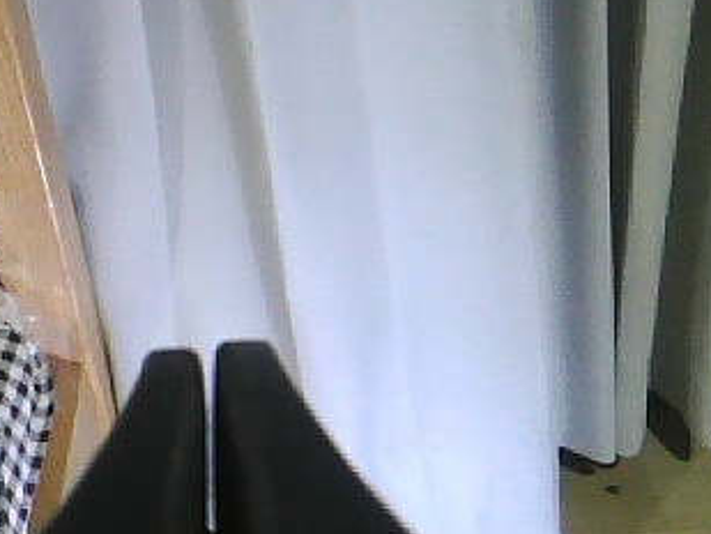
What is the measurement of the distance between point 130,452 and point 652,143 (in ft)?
3.532

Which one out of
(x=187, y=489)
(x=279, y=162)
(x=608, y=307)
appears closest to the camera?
(x=187, y=489)

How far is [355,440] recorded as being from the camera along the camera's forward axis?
107.1 centimetres

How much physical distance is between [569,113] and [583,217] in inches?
4.53

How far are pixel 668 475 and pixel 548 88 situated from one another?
527 millimetres

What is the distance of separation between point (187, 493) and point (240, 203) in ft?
2.926

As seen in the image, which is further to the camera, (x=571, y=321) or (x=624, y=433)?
(x=624, y=433)

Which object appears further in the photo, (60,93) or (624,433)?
(624,433)

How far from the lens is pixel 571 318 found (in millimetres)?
1234

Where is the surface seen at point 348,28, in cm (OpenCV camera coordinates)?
(-0.4, -19.2, 91.8)

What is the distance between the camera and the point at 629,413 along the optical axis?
1.334 metres

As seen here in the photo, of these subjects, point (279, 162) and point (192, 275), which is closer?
point (279, 162)

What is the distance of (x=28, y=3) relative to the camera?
0.892 m

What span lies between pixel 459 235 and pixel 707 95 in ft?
1.035

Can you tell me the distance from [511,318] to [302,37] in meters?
0.329

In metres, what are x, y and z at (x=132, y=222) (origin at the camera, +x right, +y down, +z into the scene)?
(-0.195, -0.038, 0.990)

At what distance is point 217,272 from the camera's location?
1.010 metres

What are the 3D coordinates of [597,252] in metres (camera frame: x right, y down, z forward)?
(0.237, -0.017, 1.187)

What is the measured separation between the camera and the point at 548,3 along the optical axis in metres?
1.036

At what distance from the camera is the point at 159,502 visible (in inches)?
3.44

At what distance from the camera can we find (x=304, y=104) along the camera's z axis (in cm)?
91.6

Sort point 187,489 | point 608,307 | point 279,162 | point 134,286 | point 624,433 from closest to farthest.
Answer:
point 187,489 → point 279,162 → point 134,286 → point 608,307 → point 624,433

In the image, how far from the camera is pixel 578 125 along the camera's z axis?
1102 millimetres
